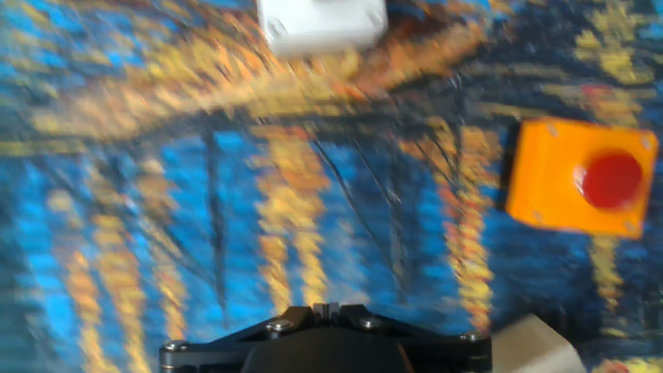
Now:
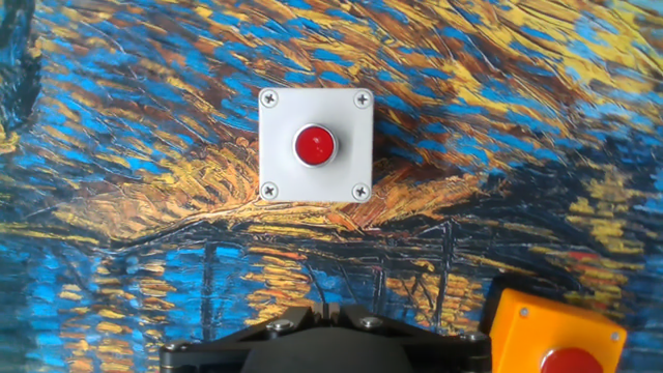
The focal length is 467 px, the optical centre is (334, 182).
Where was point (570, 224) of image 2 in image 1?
[579, 61]
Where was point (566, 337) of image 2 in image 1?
[598, 149]
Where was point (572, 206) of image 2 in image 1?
[578, 41]
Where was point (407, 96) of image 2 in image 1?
out of view
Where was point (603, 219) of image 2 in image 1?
[611, 51]
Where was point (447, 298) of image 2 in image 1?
[465, 156]
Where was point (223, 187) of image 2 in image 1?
[215, 69]
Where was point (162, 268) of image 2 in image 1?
[160, 166]
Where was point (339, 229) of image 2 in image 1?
[345, 100]
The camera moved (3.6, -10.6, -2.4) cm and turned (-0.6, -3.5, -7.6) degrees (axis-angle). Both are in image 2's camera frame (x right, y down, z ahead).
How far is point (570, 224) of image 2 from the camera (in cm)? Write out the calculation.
In image 1: (579, 61)
Lens distortion: small
Corrected for the turn = (579, 61) rotated by (0.6, 3.5, 7.6) degrees = (632, 88)
Disparity in y = 88 − 224 = -136 px
Pixels from centre = 88 − 182 = -94 px
Depth = (focal length × move down − pixels from centre × move ahead) ÷ disparity = (467 × (-10.6) − (-94) × (-2.4)) ÷ (-136) = (-4950.2 − 225.6) ÷ (-136) = -5175.8 ÷ (-136) = 38.1 cm
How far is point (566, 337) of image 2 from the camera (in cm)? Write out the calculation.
In image 1: (598, 149)
Lens distortion: small
Corrected for the turn = (598, 149) rotated by (0.6, 3.5, 7.6) degrees = (640, 181)
Disparity in y = 181 − 337 = -156 px
Pixels from centre = 181 − 182 = -1 px
Depth = (focal length × move down − pixels from centre × move ahead) ÷ disparity = (467 × (-10.6) − (-1) × (-2.4)) ÷ (-156) = (-4950.2 − 2.4) ÷ (-156) = -4952.6 ÷ (-156) = 31.7 cm
